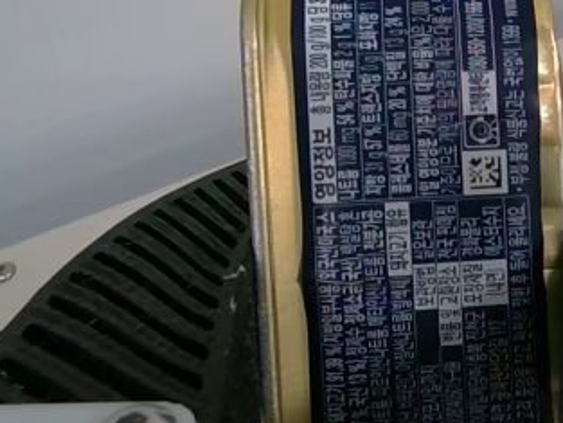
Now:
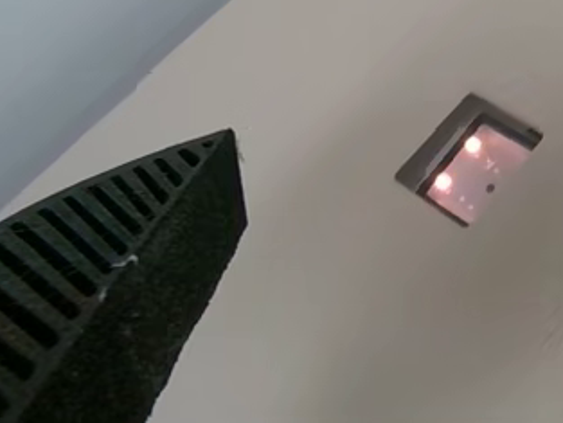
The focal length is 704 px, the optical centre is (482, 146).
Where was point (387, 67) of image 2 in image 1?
hidden
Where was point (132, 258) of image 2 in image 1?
on the gripper
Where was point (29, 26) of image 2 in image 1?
[167, 63]
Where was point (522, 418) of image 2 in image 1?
out of view
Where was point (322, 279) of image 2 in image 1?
out of view
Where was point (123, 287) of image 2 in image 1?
on the gripper
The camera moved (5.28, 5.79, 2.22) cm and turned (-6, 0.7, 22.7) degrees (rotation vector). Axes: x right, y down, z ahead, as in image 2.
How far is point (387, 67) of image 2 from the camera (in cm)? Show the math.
Same point in image 1: hidden, so can't triangulate
Depth ≈ 40.1 cm
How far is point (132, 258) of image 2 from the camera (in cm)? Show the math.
Same point in image 1: it moves with the camera, so can't triangulate
Depth ≈ 9.6 cm
